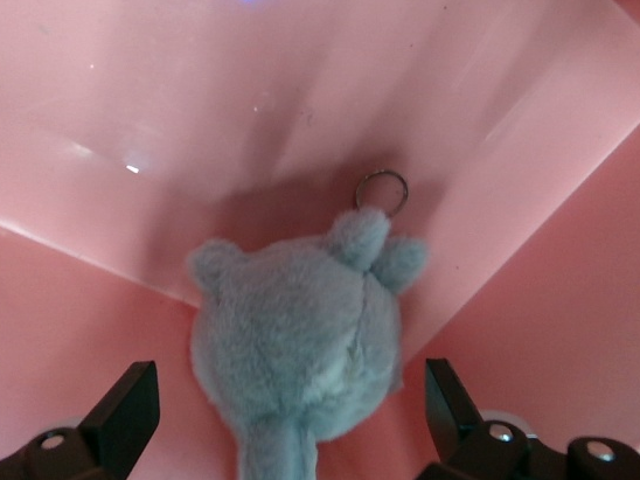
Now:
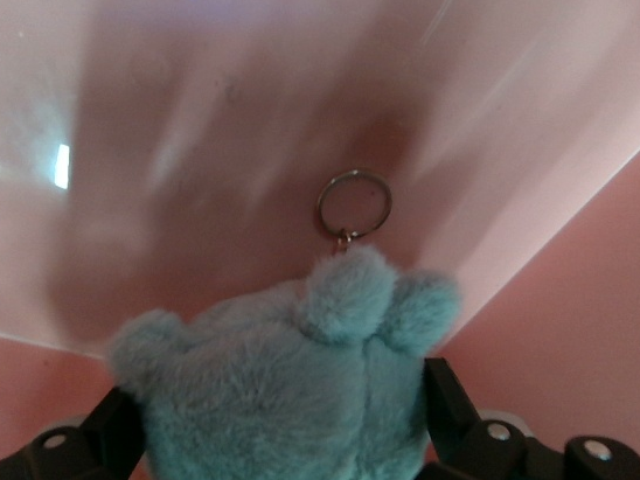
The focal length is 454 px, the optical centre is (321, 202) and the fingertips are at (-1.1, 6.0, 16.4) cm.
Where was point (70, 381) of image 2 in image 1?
[185, 321]
